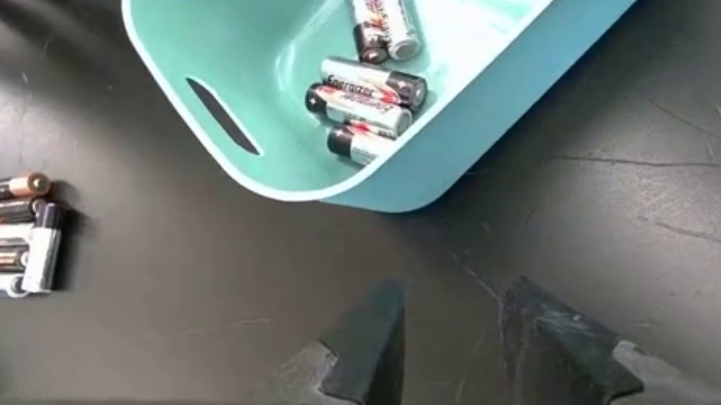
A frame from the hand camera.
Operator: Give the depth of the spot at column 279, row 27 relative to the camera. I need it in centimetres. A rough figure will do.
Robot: 25 centimetres
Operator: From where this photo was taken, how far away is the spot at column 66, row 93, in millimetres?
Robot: 342 millimetres
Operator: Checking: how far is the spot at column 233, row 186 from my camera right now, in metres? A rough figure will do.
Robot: 0.26 metres
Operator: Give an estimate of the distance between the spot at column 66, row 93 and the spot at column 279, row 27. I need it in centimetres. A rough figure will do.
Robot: 18 centimetres
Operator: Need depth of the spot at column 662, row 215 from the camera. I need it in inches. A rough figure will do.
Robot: 7 inches
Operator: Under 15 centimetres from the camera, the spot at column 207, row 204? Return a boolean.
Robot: false
